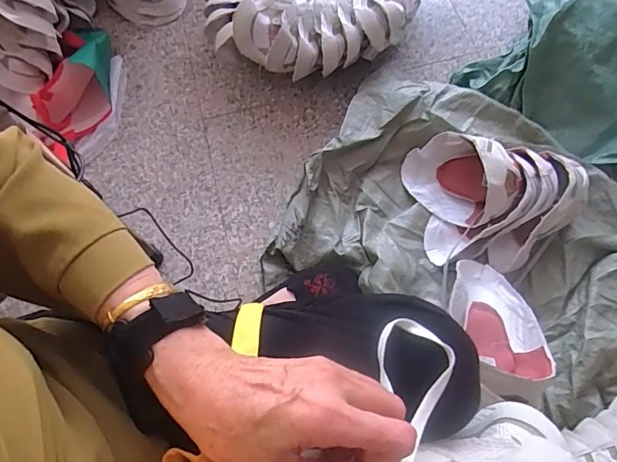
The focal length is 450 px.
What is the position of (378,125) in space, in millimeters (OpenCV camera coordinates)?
(118, -178, 759)

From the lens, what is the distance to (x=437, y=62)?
2.820 ft

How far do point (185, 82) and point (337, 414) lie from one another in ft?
2.572

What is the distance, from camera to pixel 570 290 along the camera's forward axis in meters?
0.681

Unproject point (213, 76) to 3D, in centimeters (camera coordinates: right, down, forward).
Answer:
(-18.4, -29.9, 87.0)

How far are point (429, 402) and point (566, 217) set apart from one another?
50.2 cm

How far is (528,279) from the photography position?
69.6cm

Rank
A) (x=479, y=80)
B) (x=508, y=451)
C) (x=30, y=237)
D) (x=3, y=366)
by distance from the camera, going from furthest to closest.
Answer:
(x=479, y=80), (x=508, y=451), (x=30, y=237), (x=3, y=366)

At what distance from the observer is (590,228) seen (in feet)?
2.338

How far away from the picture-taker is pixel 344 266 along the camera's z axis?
2.373ft

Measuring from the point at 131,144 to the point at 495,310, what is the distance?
0.688 metres

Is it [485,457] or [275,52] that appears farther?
[275,52]

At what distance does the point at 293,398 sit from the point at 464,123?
24.60 inches

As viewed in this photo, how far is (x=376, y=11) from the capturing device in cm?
73.0

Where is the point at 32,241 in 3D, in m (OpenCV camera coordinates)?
(-0.160, 0.006, 0.262)

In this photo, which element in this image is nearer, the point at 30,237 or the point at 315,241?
the point at 30,237

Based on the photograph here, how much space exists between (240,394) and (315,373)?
0.044 metres

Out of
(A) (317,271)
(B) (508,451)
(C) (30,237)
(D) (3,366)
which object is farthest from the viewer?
(A) (317,271)

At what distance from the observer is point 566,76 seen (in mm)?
741

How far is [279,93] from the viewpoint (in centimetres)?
85.9

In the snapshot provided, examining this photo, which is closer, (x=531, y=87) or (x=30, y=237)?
(x=30, y=237)

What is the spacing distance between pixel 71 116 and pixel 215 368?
0.751 m

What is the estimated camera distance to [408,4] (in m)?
0.781
